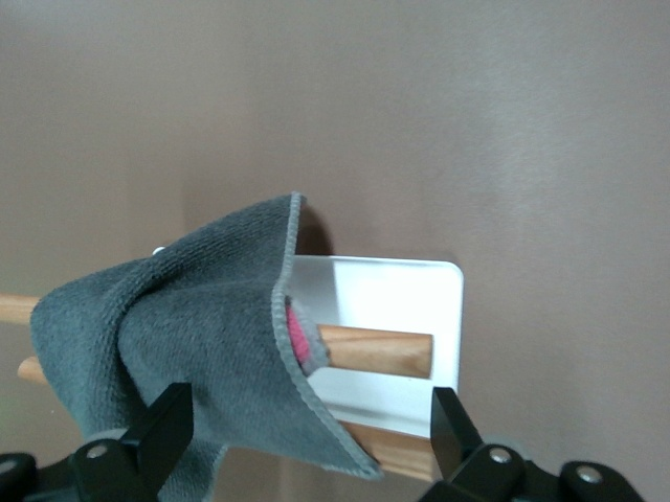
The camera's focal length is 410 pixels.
Give the 3D distance separating the spot at pixel x=357, y=121 and the spot at pixel x=215, y=190.
(1) 12.4 cm
(2) 5.6 cm
1
How much distance separates the camera from the spot at pixel x=163, y=478?
(1) 12.8 cm
(2) 6.1 cm
1
Is it more than 10 cm from the camera to the spot at pixel x=432, y=333?
(1) No
(2) Yes
2
